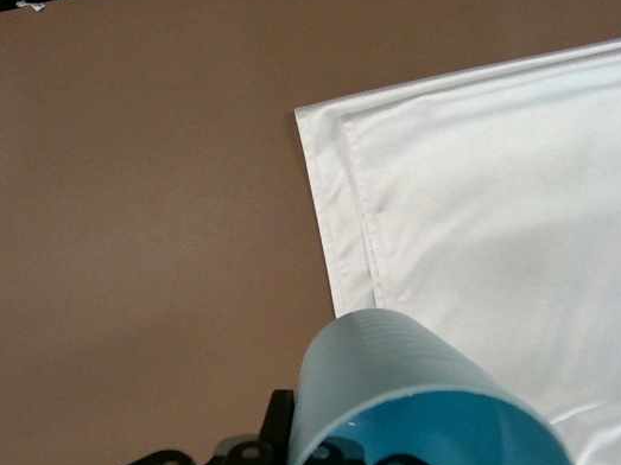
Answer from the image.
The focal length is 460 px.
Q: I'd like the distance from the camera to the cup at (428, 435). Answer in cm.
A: The camera is 17.4 centimeters from the cup at (428, 435).
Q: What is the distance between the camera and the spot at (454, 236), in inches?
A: Roughly 17.9 inches from the viewpoint.
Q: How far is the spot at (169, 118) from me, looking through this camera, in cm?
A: It's 46.0 centimeters away.
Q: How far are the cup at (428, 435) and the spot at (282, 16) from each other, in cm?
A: That's roughly 41.0 centimeters.
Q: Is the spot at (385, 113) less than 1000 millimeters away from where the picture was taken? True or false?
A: True.
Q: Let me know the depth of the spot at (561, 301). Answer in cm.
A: It's about 45.3 centimeters away.
